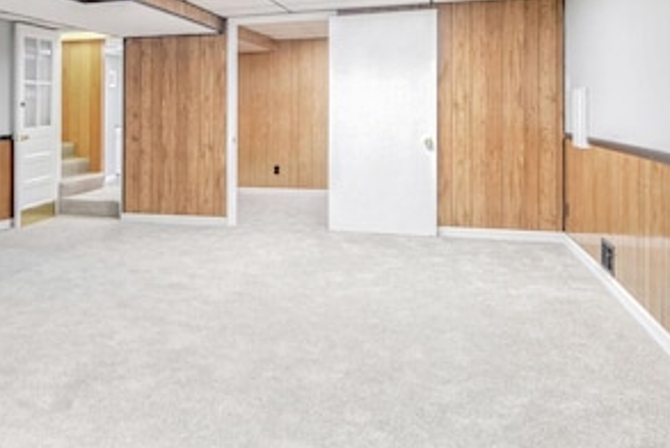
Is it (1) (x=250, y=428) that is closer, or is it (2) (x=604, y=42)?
(1) (x=250, y=428)

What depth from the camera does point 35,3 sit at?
4648mm

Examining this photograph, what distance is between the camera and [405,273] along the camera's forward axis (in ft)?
17.8

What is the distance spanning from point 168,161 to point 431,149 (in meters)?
2.72

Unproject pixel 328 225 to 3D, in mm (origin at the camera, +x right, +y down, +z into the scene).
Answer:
(-111, -6, 7332)

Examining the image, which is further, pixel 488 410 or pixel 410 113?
pixel 410 113

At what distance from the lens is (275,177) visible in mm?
10416

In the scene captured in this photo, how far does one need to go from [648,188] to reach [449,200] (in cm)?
282

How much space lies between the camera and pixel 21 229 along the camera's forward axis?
6.66 meters

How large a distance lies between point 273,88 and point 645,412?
786 centimetres

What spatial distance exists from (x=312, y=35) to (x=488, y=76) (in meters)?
3.68

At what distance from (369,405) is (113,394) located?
1066 millimetres

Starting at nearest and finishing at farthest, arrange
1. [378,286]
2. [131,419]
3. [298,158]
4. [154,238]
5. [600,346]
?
[131,419]
[600,346]
[378,286]
[154,238]
[298,158]

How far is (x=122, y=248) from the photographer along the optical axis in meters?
5.91

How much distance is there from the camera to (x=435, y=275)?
539 cm

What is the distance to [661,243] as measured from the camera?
13.2 ft

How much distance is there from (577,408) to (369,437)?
3.05ft

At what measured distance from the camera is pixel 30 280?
465cm

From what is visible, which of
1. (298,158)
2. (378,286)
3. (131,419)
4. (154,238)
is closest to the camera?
(131,419)

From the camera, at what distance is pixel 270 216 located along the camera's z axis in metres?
7.94

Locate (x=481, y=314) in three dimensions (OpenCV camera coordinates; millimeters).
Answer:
(810, 506, 4437)

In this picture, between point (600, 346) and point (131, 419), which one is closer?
point (131, 419)

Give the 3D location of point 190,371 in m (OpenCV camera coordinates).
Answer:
(-0.68, 0.68, 3.21)
